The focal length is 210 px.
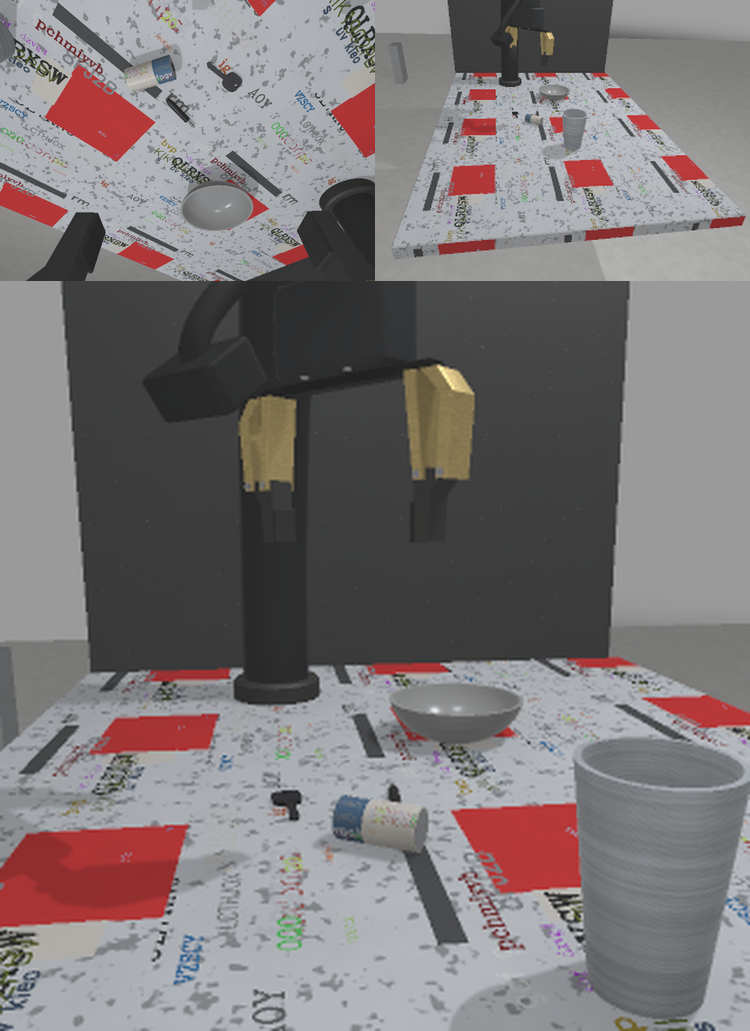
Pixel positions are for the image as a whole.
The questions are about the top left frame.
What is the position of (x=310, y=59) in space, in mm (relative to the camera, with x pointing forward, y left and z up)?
(228, -134, 88)

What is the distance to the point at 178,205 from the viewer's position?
0.37 m

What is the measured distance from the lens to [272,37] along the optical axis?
21.5cm

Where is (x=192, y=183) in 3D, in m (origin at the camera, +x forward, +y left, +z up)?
(0.341, -0.008, -0.070)

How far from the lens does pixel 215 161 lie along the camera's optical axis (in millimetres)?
314

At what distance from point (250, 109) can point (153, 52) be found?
13.5 centimetres

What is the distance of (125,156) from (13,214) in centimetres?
164.0

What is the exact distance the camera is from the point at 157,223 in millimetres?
407

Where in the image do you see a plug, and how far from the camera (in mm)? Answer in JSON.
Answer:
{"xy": [179, 112], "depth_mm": 258}

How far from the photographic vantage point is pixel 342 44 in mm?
218

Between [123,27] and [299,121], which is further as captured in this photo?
[299,121]

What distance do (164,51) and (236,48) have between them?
0.08 m

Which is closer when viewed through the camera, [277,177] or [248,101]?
[248,101]

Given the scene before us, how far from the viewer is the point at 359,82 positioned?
24.2 centimetres

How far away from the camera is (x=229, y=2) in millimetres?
199

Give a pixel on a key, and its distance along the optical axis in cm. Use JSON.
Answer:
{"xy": [227, 78], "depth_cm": 23.8}

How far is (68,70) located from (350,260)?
28.6 cm

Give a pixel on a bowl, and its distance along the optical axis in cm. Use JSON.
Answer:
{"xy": [216, 206], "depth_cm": 36.7}

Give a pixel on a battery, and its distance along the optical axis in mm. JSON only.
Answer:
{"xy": [150, 73], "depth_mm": 213}

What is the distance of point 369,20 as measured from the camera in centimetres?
20.6

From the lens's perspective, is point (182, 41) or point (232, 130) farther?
point (232, 130)
